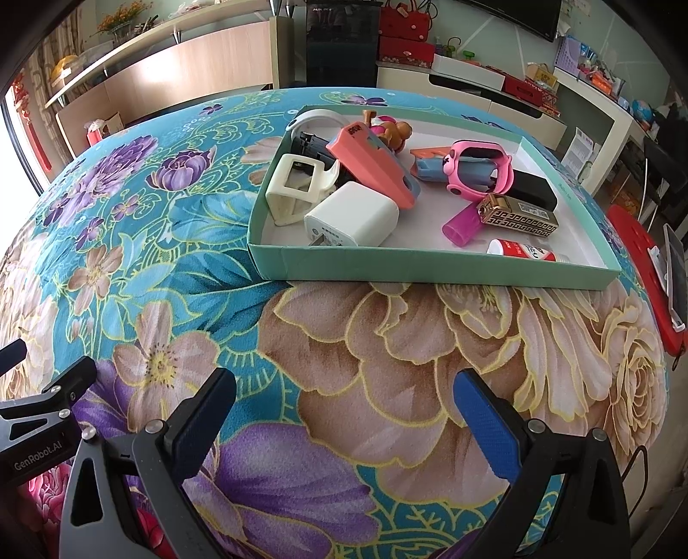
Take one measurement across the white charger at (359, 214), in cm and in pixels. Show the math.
Actual span ≈ 5.4 cm
Edges: (307, 212), (398, 216)
Span in pixels = sqrt((398 - 307)^2 + (216 - 212)^2) = 91 px
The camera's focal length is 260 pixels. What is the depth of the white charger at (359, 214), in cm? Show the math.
Depth = focal length * actual span / span in pixels = 260 * 5.4 / 91 = 15.4 cm
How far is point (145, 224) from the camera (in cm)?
18.1
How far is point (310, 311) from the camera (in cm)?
14.1
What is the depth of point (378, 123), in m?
0.20
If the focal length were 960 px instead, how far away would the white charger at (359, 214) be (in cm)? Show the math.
Depth = focal length * actual span / span in pixels = 960 * 5.4 / 91 = 57.0 cm
